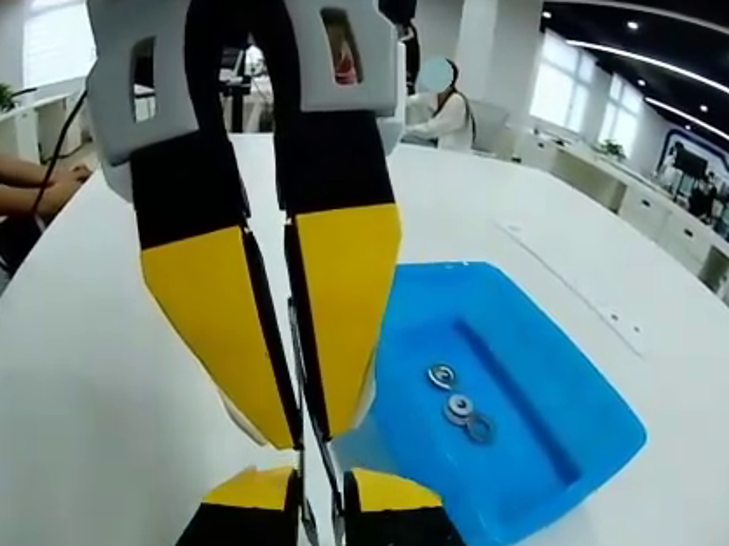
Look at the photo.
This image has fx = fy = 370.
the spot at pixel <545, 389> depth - 8.0 inches
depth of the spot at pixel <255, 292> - 2.7 inches
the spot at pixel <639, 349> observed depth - 11.7 inches
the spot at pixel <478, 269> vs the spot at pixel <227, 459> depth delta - 4.1 inches
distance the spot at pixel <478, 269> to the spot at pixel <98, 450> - 10.2 inches
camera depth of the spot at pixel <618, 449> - 5.6 inches
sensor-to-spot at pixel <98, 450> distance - 5.1 inches
